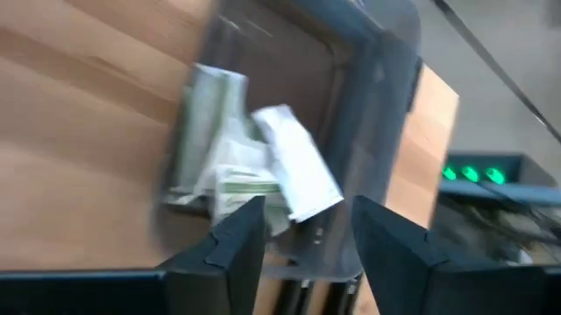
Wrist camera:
Horizontal alignment with the grey bin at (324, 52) requires moving which way, left or right? -> Right.
What distance separates the white packet at (301, 171) from the camera? No need to be exact. Spell it out. -> Two hundred four millimetres.
In the approach direction, what's the distance between the fingertips and the grey bin? No need to be exact. Spell it out. -> One hundred seventy-three millimetres.
Does pointing the jaws straight at the grey bin require an upward or a downward shift in the gripper camera image? -> Up.
Is the white packet at (301, 171) on the gripper's line, within 50 millimetres? -> Yes.
